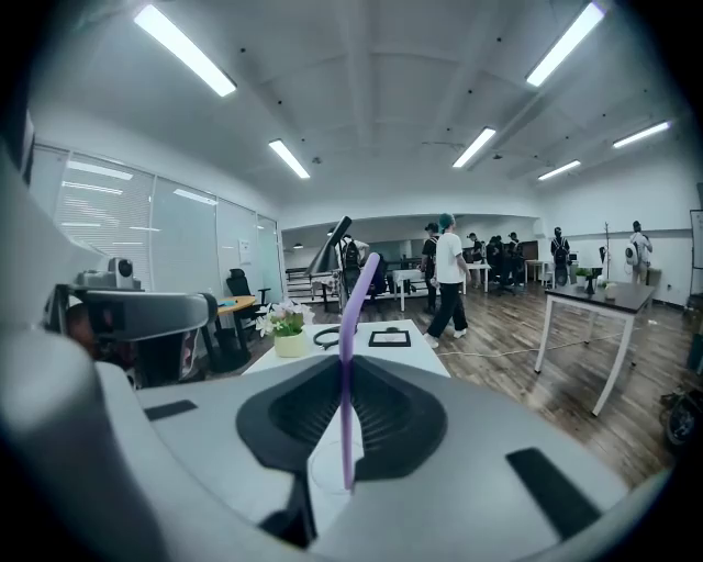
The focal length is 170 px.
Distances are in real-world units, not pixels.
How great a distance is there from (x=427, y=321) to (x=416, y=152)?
3.768m

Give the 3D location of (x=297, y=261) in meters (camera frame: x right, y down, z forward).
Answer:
(-1.727, -0.495, 5.009)

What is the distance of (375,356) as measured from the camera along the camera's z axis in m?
0.511

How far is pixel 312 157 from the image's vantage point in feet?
10.676

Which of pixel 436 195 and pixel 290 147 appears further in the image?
pixel 436 195

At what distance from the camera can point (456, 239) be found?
5.257 ft

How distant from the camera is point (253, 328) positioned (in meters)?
2.634

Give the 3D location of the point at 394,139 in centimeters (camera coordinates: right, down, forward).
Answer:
(91.2, -295.4, 287.8)

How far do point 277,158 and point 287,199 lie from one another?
4.031 ft

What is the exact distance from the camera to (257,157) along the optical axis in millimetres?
2819

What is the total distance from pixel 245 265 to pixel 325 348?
3.017 m

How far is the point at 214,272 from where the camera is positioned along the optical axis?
2121mm

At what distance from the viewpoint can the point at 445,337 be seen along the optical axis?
1.922 metres

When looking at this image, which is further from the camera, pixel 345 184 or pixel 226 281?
pixel 345 184

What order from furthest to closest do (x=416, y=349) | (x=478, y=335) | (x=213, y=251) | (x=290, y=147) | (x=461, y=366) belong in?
(x=290, y=147) > (x=213, y=251) > (x=478, y=335) > (x=461, y=366) > (x=416, y=349)

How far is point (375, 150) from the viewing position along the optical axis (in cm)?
324.2

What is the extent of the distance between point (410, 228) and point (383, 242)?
0.928 metres

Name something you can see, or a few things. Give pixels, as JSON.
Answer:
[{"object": "clear cup", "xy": [324, 467]}, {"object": "straw", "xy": [349, 308]}]
